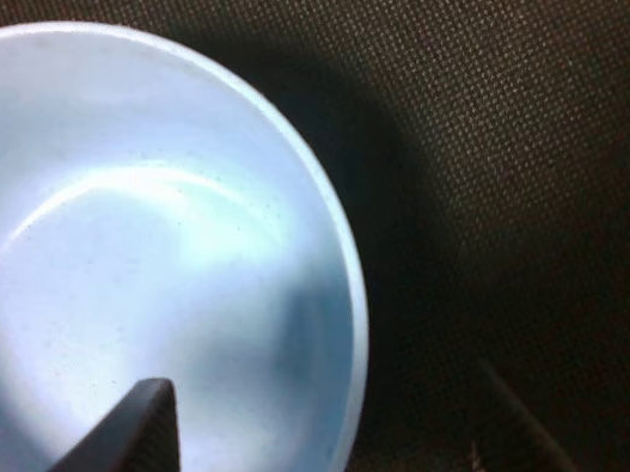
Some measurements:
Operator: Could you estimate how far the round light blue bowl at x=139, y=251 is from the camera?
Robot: 17.1 cm.
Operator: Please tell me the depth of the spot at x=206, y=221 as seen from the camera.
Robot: 17.0 cm, roughly.
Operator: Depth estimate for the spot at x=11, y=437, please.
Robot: About 16.2 cm.
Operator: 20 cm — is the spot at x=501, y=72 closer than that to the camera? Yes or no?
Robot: yes
